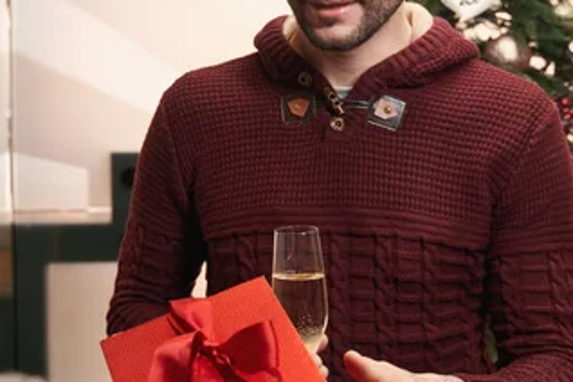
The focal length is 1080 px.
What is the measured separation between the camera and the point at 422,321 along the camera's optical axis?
59.8 inches

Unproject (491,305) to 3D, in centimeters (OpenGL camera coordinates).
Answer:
(29, -16, -155)

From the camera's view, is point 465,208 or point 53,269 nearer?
point 465,208

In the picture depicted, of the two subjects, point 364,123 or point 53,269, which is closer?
point 364,123

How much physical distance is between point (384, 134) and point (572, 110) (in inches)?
52.7

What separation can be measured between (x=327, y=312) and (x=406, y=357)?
0.18 metres

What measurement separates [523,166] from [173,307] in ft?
1.78

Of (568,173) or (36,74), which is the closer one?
(568,173)

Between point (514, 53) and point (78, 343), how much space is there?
1.94m

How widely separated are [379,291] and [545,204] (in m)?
0.26

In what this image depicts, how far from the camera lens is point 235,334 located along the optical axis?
126 cm

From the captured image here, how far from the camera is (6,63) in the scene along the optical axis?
11.6 ft

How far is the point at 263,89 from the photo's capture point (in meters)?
1.64

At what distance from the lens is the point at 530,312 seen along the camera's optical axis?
1502 millimetres

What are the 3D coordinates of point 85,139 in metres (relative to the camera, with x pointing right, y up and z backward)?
(-0.71, 0.18, -3.76)

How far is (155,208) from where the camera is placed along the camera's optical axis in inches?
64.2

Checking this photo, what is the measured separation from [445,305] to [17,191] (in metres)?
2.51

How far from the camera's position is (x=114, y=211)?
375 centimetres

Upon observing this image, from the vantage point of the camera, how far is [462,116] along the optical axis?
1.56 m

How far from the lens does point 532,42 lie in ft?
9.08

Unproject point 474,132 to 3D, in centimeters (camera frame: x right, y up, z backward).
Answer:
(27, 8, -155)
